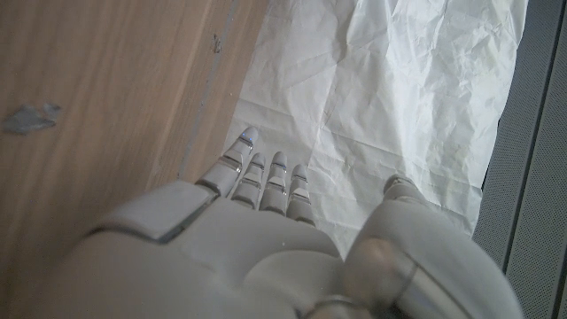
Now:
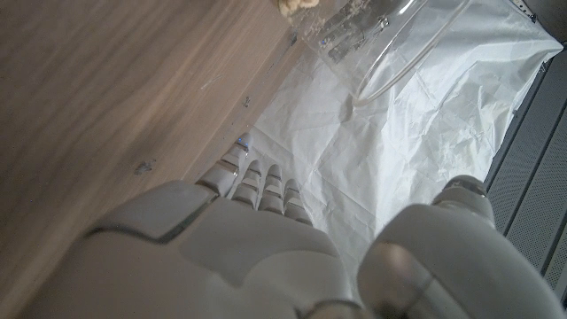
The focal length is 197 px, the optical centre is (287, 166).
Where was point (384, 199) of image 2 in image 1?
[408, 135]
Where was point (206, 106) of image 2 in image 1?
[139, 11]
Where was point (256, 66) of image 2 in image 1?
out of view
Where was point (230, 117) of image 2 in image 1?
[200, 65]
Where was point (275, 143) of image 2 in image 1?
[268, 110]
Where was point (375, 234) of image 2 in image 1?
[406, 176]
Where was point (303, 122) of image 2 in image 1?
[294, 76]
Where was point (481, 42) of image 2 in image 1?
out of view
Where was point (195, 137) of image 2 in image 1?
[145, 83]
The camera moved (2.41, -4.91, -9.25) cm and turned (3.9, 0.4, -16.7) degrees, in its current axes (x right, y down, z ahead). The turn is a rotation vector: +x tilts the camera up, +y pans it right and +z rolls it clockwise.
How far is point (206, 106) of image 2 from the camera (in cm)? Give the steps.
In image 1: (139, 11)
Lens distortion: small, but non-square pixels can throw off triangulation
Depth by eye ≈ 23.6 cm
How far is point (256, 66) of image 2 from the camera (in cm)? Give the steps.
In image 1: out of view, so can't triangulate
Depth by eye ≈ 31.8 cm
